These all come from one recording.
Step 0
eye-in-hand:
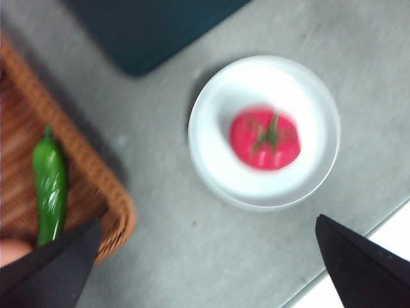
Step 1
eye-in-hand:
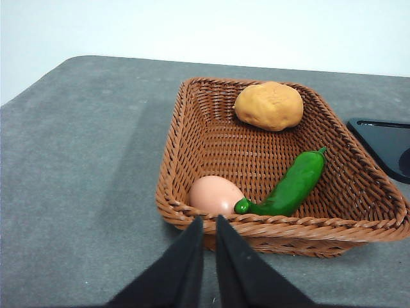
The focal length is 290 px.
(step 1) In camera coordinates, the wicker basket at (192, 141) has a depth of 33 cm.
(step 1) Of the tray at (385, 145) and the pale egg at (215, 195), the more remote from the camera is the tray.
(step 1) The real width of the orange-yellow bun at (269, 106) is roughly 6 cm.
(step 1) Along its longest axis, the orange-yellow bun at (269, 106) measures 9 cm.
